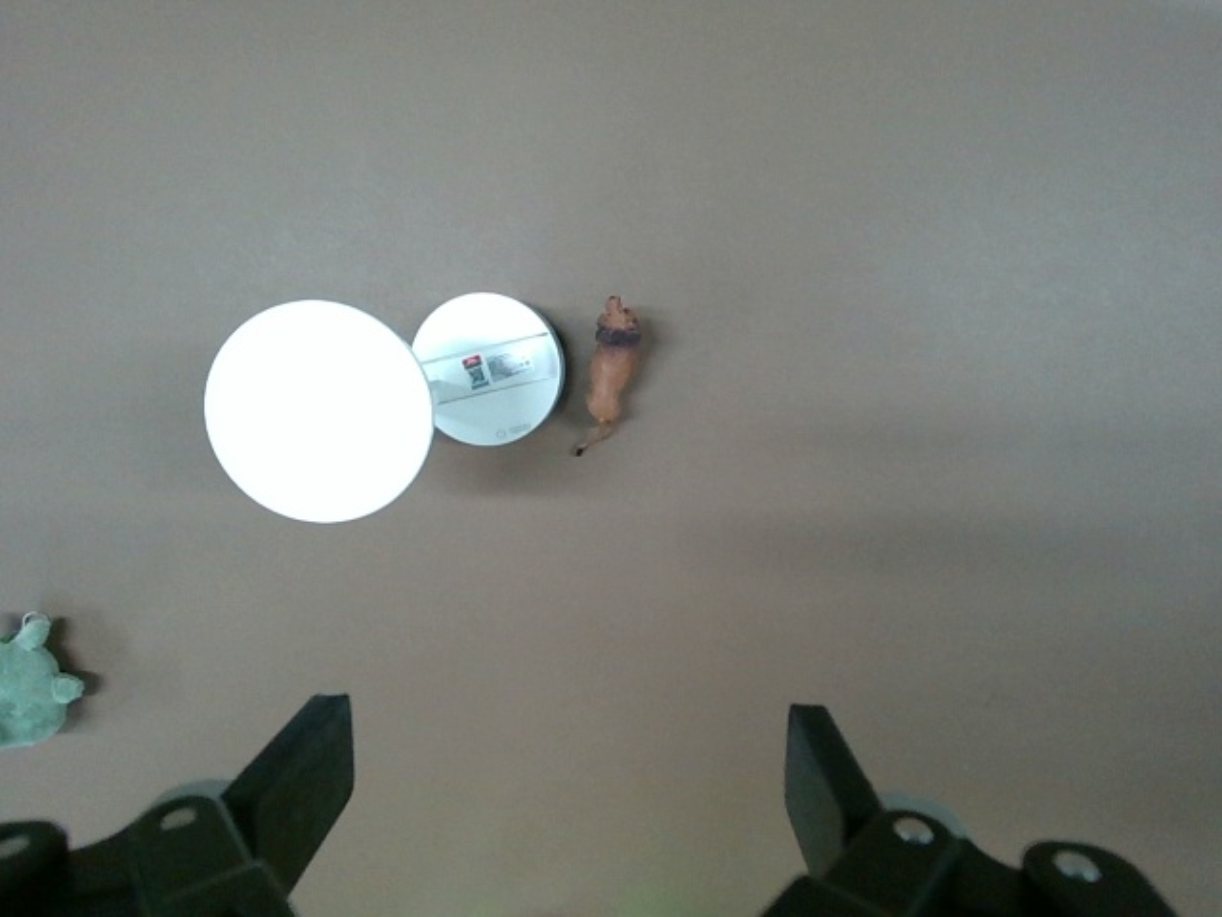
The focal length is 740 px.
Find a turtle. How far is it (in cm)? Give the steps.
Location: (29, 677)
Endpoints: (42, 614), (42, 740)
Apparent size = 740 − 614 = 126 px
Actual size ≈ 10.9 cm
Distance = focal length × actual size / apparent size = 740 × 10.9 / 126 = 64.0 cm
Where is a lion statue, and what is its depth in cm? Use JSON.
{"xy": [611, 375], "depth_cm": 54.1}
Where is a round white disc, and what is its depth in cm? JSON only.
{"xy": [319, 413], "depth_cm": 38.5}
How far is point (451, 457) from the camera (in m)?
0.61
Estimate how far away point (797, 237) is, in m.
0.58
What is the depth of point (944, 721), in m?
0.64
